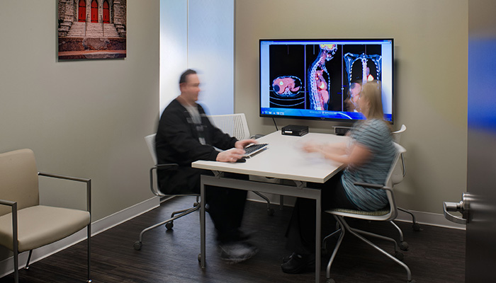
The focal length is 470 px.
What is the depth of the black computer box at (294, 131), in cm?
450.4
